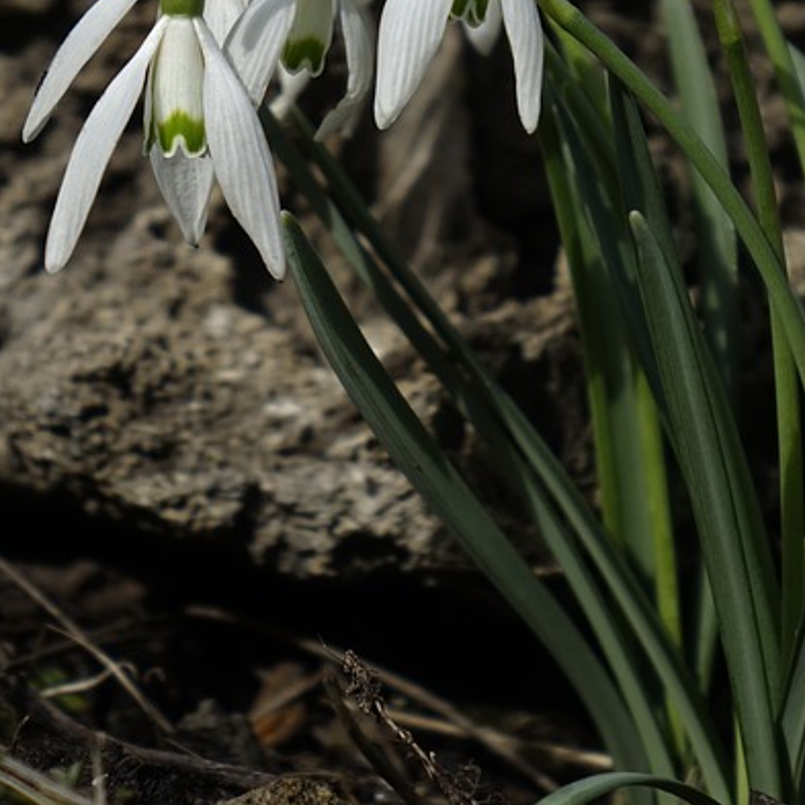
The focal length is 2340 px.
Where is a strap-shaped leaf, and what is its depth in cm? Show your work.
Position in the image: (717, 506)
Edge pixels: (636, 212), (779, 793)
Apparent span = sqrt((779 - 636)**2 + (793 - 212)**2) = 598 px
Physical span ~ 7.9 cm
Depth = focal length * physical span / apparent span = 2340 * 7.9 / 598 = 30.9 cm
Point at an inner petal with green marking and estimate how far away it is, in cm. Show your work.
Position in the image: (179, 91)
Edge pixels: (171, 156), (179, 19)
Apparent span = sqrt((179 - 171)**2 + (156 - 19)**2) = 137 px
Physical span ~ 1.7 cm
Depth = focal length * physical span / apparent span = 2340 * 1.7 / 137 = 29.0 cm
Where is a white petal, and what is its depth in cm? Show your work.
Position in the image: (242, 156)
Edge pixels: (201, 23), (277, 277)
Apparent span = sqrt((277 - 201)**2 + (277 - 23)**2) = 265 px
Physical span ~ 3.2 cm
Depth = focal length * physical span / apparent span = 2340 * 3.2 / 265 = 28.3 cm
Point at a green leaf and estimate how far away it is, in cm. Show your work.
Position in the image: (525, 472)
Edge pixels: (273, 121), (728, 797)
Apparent span = sqrt((728 - 273)**2 + (797 - 121)**2) = 815 px
Physical span ~ 11.7 cm
Depth = focal length * physical span / apparent span = 2340 * 11.7 / 815 = 33.6 cm
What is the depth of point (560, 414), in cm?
38.6
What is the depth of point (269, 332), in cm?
38.6
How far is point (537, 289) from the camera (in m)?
0.398
